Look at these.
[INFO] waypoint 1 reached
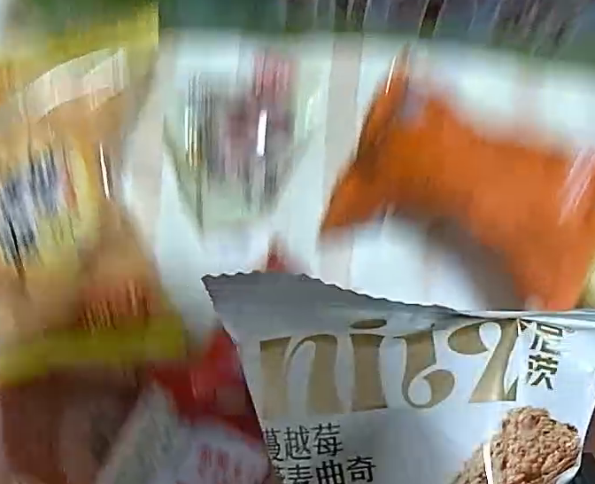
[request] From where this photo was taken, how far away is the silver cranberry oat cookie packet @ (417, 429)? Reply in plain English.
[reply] Around 8.4 cm.
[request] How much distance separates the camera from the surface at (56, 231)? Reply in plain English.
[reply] The depth is 22.6 cm.
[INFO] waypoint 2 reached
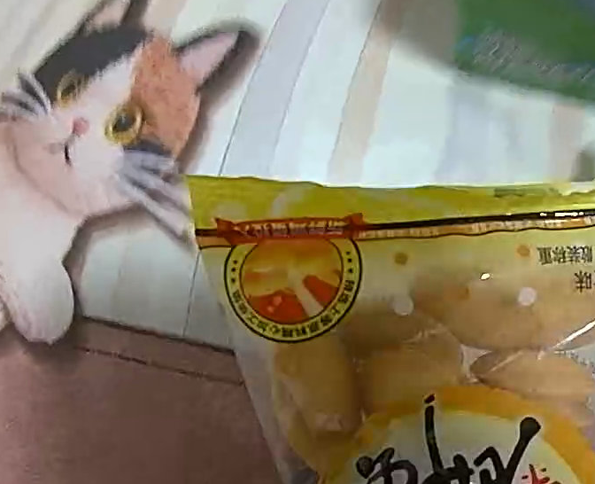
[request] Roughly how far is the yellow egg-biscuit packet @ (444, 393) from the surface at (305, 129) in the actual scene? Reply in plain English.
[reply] Approximately 22.5 cm.
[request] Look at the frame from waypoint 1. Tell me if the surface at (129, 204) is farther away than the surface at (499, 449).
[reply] Yes
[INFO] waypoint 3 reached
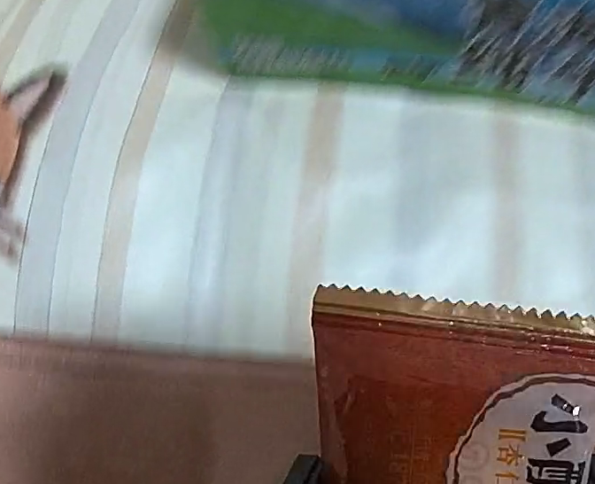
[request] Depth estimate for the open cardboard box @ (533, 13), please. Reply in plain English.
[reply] It's 19.5 cm away.
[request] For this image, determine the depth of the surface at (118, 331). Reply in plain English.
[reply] Its depth is about 23.1 cm.
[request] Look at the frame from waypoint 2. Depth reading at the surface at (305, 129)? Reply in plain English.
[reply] The depth is 29.1 cm.
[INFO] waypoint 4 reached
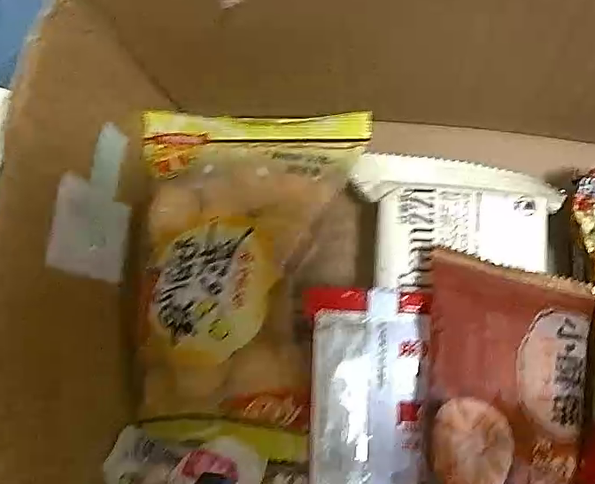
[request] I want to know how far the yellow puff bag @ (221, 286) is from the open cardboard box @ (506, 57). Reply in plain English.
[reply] Estimated: 11.7 cm.
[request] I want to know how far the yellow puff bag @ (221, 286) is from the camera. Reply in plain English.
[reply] That's 18.0 cm.
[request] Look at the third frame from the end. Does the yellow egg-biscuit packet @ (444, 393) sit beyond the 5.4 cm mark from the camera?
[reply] Yes
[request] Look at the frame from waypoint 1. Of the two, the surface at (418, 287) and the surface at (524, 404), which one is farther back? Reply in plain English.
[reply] I'd go with the surface at (418, 287).
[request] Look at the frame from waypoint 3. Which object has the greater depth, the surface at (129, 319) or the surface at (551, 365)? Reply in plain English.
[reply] I think the surface at (129, 319).
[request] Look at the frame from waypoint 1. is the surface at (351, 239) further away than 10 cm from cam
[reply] Yes
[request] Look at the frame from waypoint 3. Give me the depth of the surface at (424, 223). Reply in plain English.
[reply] It's about 23.9 cm away.
